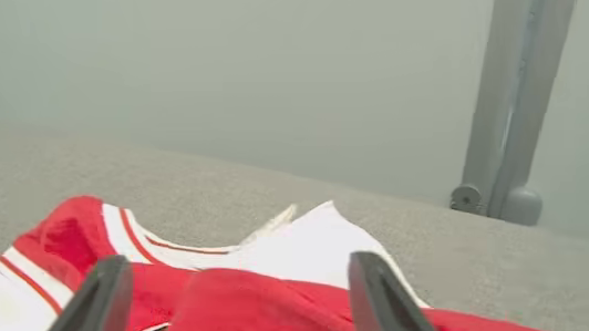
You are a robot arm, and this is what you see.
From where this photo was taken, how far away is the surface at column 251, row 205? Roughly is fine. 39 centimetres
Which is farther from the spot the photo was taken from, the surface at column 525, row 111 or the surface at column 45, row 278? the surface at column 525, row 111
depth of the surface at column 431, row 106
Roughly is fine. 67 centimetres
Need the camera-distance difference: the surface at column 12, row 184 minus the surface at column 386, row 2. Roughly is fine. -22 centimetres
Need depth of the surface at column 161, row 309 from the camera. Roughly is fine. 25 centimetres
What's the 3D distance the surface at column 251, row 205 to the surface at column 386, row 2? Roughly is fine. 35 centimetres
